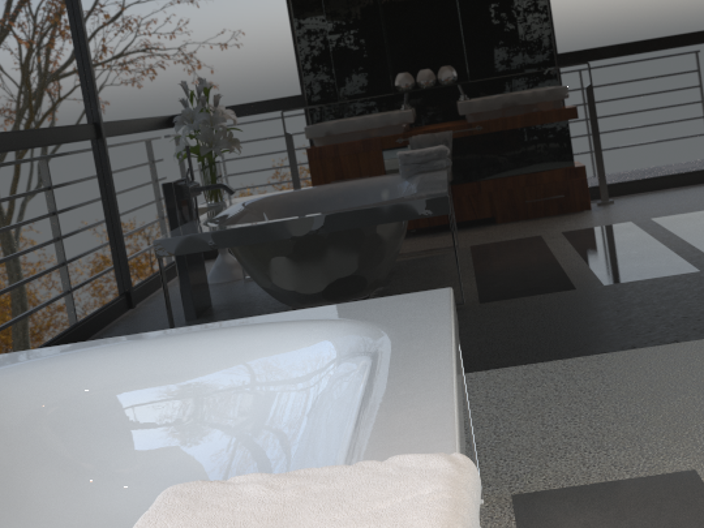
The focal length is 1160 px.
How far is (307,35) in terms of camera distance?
3814 mm

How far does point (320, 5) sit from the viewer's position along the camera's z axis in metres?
3.80

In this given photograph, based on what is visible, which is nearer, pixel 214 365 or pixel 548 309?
pixel 214 365

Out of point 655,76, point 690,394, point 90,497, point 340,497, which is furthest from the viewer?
point 655,76

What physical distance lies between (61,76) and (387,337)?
208 centimetres

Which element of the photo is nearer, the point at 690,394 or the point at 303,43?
the point at 690,394

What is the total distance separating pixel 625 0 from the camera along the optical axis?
12.2ft

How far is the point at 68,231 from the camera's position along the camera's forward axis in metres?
3.98

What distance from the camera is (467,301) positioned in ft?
12.8

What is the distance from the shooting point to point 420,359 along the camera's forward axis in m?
2.04

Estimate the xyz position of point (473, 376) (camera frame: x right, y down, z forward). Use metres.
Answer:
(0.41, 0.38, 3.89)

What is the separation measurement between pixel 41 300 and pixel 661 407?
2.11 metres

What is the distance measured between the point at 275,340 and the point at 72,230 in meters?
1.64

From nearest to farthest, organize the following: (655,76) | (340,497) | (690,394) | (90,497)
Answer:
1. (340,497)
2. (90,497)
3. (690,394)
4. (655,76)

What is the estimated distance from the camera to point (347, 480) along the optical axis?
106 centimetres

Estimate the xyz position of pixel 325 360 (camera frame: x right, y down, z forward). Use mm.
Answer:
(-56, 202, 2454)

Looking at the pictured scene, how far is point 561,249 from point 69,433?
1.88 meters

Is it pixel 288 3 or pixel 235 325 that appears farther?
pixel 288 3

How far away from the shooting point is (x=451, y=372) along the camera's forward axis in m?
1.91

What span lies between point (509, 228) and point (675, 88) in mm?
718

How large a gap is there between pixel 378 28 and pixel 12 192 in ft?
4.48

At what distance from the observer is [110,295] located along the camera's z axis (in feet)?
13.1

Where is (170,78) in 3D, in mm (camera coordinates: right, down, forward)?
(-609, -621, 3873)
